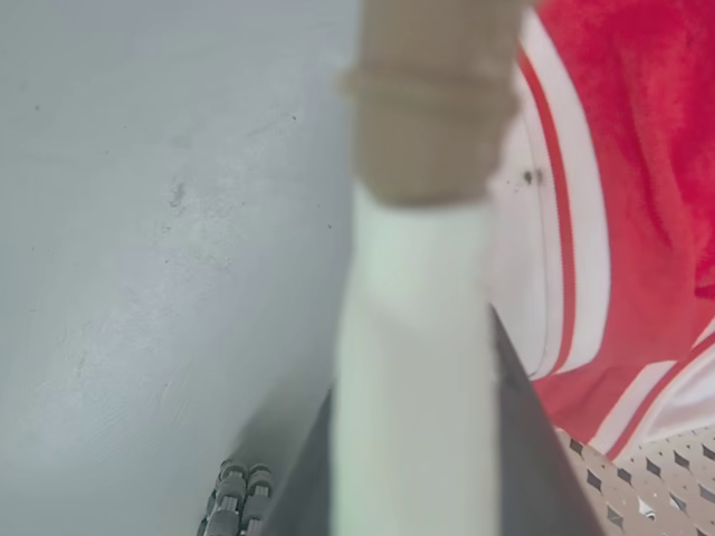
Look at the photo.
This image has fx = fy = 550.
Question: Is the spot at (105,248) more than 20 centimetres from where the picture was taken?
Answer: Yes.

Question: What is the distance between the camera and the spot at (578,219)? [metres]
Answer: 0.176 metres.

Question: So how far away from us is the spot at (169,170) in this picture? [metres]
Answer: 0.436 metres.

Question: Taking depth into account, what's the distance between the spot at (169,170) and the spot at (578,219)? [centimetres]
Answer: 34.1 centimetres.

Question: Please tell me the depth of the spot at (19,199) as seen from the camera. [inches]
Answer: 17.0 inches.

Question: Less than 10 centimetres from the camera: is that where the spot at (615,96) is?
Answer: No.

